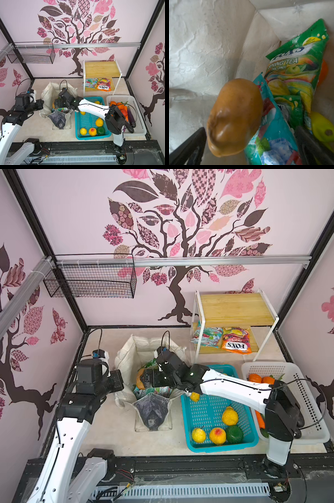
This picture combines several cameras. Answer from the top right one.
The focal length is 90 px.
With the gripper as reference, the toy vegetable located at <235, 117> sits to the left.
